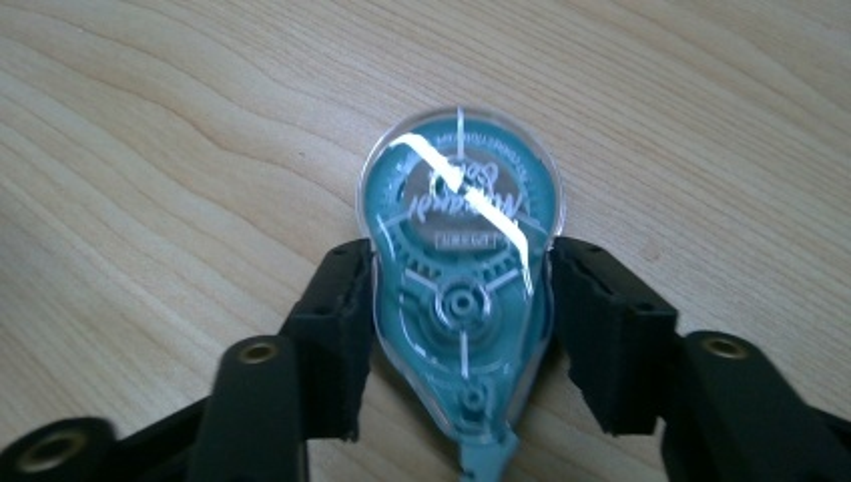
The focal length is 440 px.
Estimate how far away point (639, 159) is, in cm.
12.6
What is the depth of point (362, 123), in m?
0.129
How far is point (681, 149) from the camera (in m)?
0.127
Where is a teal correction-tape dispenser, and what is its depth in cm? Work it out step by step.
Location: (462, 272)
Opposite edges: (437, 423), (471, 112)
Span in pixels = √((471 − 437)² + (423 − 112)²) = 313 px
True span ≈ 6.5 cm
Depth = focal length × true span / span in pixels = 440 × 6.5 / 313 = 9.1 cm
